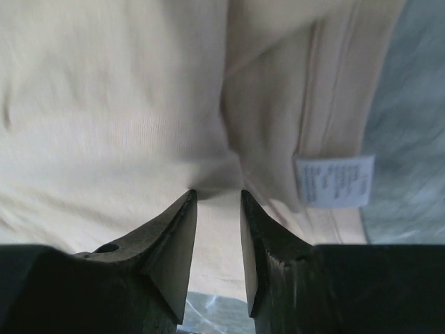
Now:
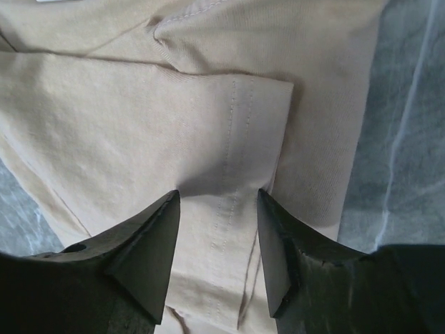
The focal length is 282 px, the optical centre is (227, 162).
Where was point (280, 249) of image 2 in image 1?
on the gripper
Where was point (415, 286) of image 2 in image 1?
on the gripper
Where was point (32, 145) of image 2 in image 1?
out of view
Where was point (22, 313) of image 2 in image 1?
on the gripper
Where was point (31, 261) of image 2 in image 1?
on the gripper
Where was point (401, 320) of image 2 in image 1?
on the gripper
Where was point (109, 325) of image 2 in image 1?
on the gripper
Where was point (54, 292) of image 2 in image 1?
on the gripper
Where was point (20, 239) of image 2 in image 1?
out of view
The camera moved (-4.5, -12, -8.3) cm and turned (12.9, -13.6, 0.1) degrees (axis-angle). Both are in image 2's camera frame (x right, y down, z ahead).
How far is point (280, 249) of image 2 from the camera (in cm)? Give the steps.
Same point in image 1: it moves with the camera, so can't triangulate
Depth by eye ≈ 8.2 cm
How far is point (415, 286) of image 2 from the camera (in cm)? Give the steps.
Same point in image 1: it moves with the camera, so can't triangulate
Depth by eye ≈ 3.1 cm
